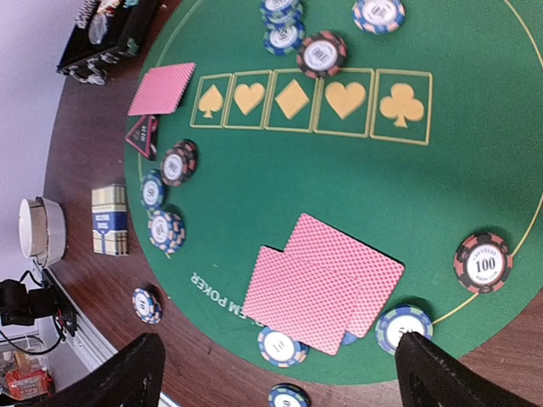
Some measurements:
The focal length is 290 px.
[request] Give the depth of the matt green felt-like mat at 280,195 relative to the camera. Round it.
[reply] 0.23 metres from the camera.
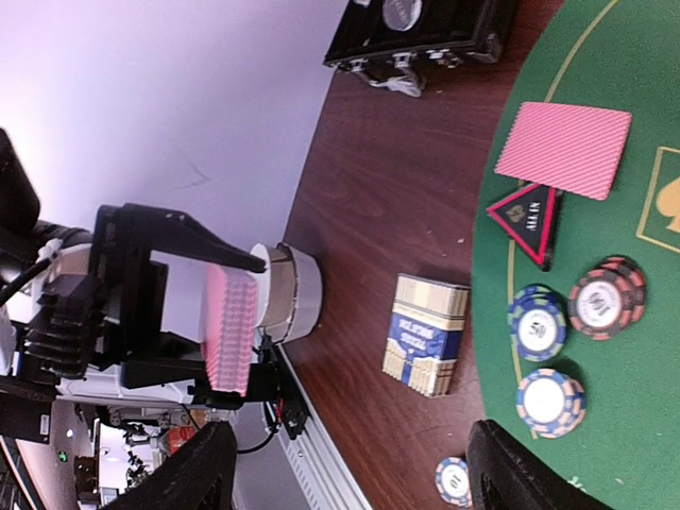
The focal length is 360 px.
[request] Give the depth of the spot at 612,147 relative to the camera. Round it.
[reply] 0.17 metres from the camera.
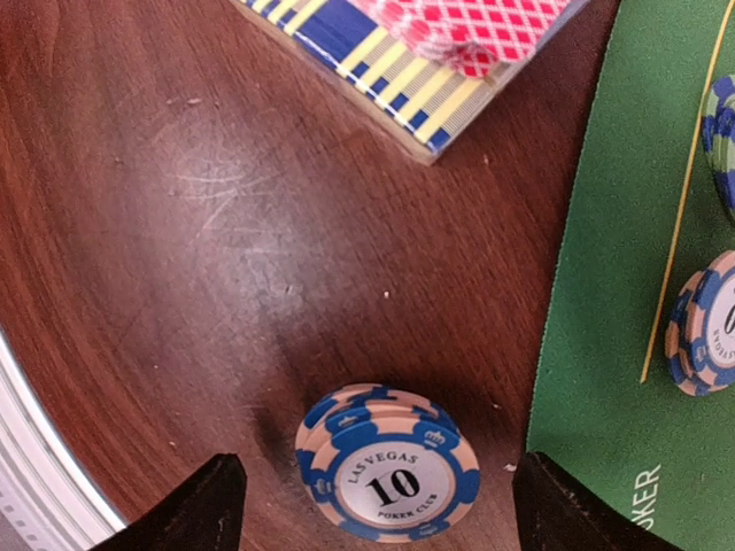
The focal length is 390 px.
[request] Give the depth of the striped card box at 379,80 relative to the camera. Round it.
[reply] 0.07 metres from the camera.
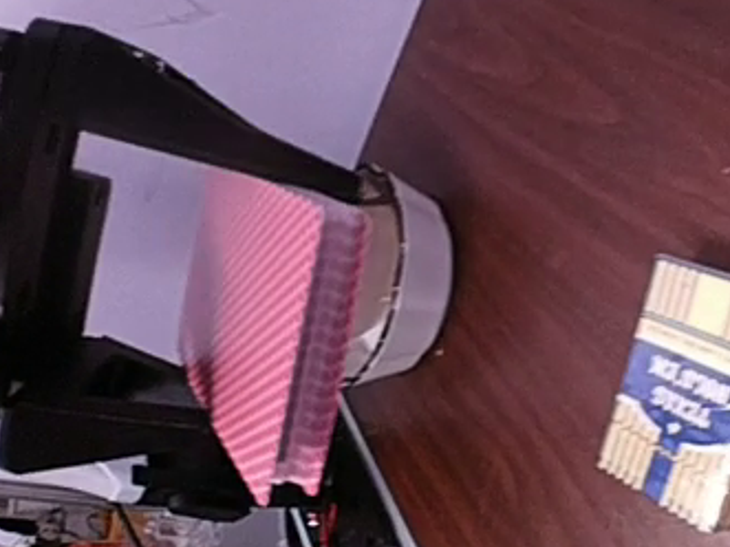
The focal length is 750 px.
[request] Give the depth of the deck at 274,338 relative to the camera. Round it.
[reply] 0.16 metres from the camera.
